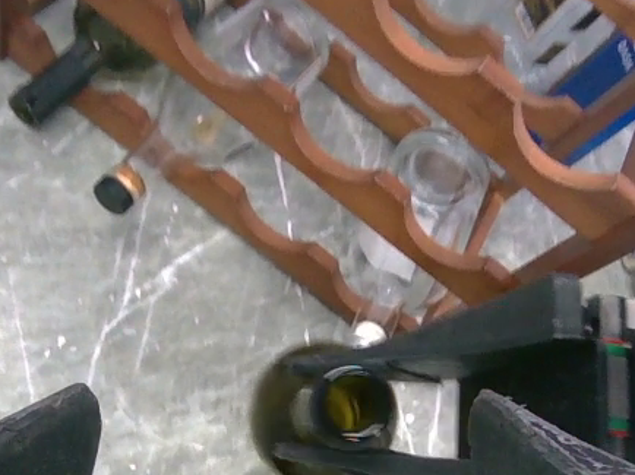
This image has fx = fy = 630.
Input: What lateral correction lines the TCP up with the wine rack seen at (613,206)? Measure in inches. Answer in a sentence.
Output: With respect to the gripper tips, the lateral displacement of the wine rack seen at (613,206) is 6.7 inches to the right.
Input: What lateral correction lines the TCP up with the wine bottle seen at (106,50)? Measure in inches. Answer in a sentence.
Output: With respect to the gripper tips, the lateral displacement of the wine bottle seen at (106,50) is 6.0 inches to the left.
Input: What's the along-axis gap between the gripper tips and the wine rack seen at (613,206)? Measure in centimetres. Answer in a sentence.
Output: The along-axis distance from the fingertips to the wine rack seen at (613,206) works out to 18.5 centimetres.
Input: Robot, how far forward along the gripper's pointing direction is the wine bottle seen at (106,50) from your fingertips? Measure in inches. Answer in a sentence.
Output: For the fingertips to be even with the wine bottle seen at (106,50), the arm must advance 15.1 inches.
